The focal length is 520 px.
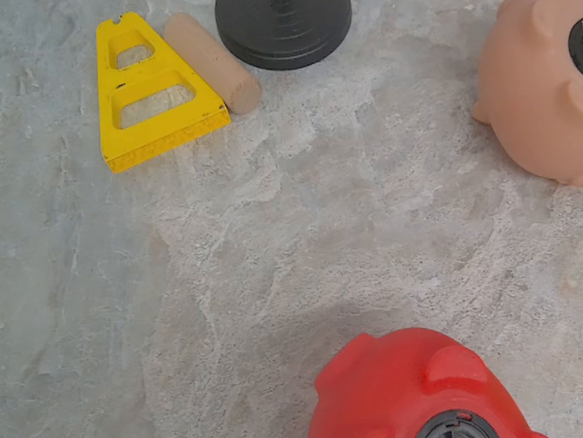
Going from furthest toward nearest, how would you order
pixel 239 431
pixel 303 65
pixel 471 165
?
pixel 303 65 > pixel 471 165 > pixel 239 431

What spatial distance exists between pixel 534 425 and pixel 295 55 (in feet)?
1.018

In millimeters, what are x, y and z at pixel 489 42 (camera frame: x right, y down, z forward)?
(133, -107, 345)

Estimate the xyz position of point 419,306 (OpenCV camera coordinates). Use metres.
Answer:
(0.086, 0.055, 0.334)

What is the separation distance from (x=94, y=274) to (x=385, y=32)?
28.4cm

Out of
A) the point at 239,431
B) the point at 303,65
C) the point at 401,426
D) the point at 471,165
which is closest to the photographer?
the point at 401,426

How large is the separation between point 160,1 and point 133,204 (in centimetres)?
18.6

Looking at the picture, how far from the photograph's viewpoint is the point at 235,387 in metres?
0.329

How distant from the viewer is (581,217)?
346 millimetres

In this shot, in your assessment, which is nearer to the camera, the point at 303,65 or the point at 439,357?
the point at 439,357

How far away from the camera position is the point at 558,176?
34.0 centimetres

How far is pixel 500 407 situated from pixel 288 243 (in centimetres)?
18.9

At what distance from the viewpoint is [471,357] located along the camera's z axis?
0.719 ft

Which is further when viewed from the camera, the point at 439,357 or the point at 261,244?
the point at 261,244

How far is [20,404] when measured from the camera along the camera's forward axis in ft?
1.133

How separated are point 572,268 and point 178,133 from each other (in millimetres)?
298

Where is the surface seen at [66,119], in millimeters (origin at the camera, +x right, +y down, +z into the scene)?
(-166, -66, 446)

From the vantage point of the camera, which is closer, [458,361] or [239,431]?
[458,361]

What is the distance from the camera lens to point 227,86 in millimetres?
416

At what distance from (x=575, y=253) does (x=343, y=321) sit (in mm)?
167

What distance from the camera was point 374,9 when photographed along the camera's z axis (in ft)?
1.507

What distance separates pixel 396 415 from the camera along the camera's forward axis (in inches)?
8.44

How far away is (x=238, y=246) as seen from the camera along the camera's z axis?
1.227 feet
